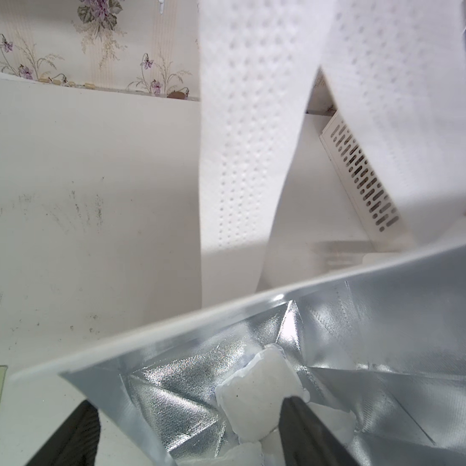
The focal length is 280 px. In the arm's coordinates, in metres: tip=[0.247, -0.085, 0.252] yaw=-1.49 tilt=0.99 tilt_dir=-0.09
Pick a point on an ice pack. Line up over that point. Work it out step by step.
Ice pack: at (257, 395)
Spot straight below the gripper: (138, 414)
Error right in the image ≈ 0.127 m
Error up in the image ≈ 0.016 m
Image right, in the arm's axes = (cos(yaw), sin(yaw)) = (cos(-1.49), sin(-1.49)) = (0.081, -0.997)
Image up, in the arm's axes = (-sin(yaw), cos(yaw)) = (0.997, 0.081)
Move = error right × image right + error up × image up = 0.127 × (0.081, -0.997) + 0.016 × (0.997, 0.081) = (0.026, -0.125) m
Goal = tip + move = (0.247, -0.085) + (0.026, -0.125) = (0.273, -0.210) m
Length of the move = √(0.026² + (-0.125)²) = 0.128 m
Lined up to begin with (within 0.02 m)? 0.128 ≥ 0.02, so no
